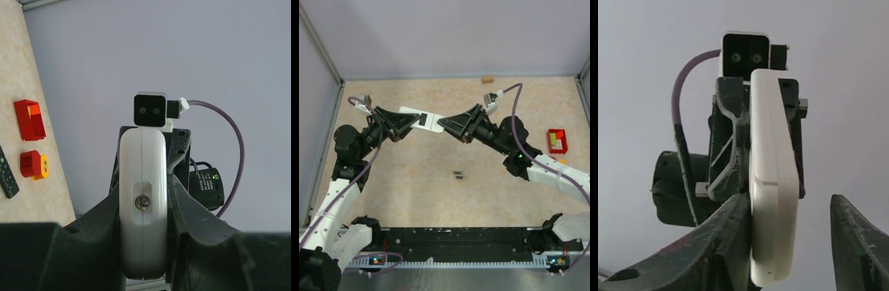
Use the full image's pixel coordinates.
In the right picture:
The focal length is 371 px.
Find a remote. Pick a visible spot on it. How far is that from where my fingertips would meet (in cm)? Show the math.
Where the fingertips would meet: at (789, 201), depth ≈ 14.9 cm
Remote: at (772, 173), depth ≈ 13.1 cm
Ahead = object depth - fingertip depth = 13.1 - 14.9 = -1.8 cm
Right of the fingertips ≈ -0.6 cm
Down from the fingertips ≈ -1.2 cm
Total distance = sqrt(ahead^2 + right^2 + down^2) = sqrt((-1.8)^2 + (-0.6)^2 + (-1.2)^2) = 2.2 cm
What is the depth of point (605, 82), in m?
0.659
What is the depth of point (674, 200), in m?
0.342
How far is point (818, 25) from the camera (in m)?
0.657
